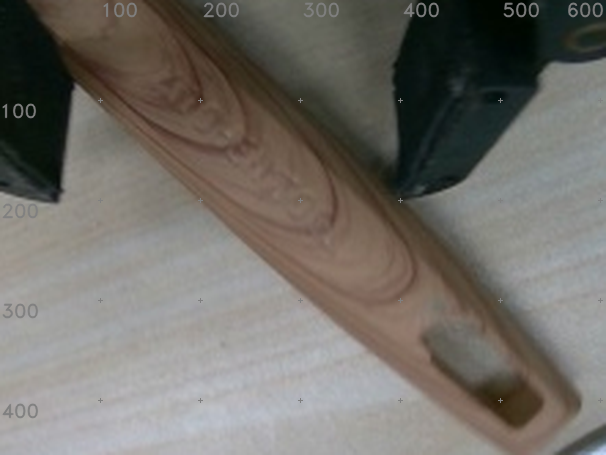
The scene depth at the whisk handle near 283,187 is 96 millimetres.
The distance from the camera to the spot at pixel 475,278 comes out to 114 millimetres.
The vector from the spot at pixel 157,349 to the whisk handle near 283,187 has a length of 49 millimetres.
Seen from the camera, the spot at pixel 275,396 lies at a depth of 121 millimetres.
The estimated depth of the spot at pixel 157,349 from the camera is 123 millimetres.
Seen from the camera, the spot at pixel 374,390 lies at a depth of 118 millimetres.
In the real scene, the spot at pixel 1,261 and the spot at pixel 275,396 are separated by 65 millimetres, point to point.
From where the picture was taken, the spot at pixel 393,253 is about 101 millimetres away.
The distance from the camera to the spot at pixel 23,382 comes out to 128 millimetres.
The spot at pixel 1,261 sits 125 millimetres from the camera.
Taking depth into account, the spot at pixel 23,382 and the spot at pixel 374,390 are 75 millimetres apart.
